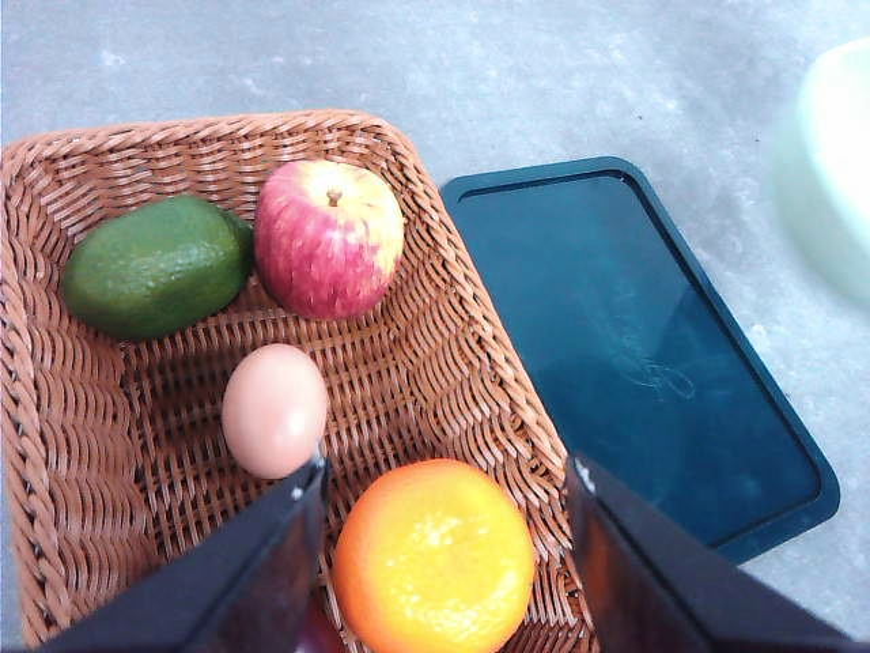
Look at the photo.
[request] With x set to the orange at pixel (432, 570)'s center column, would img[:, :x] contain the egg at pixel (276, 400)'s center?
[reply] Yes
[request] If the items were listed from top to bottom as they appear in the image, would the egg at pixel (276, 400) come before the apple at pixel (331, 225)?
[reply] No
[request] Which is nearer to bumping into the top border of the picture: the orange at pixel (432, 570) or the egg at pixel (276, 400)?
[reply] The egg
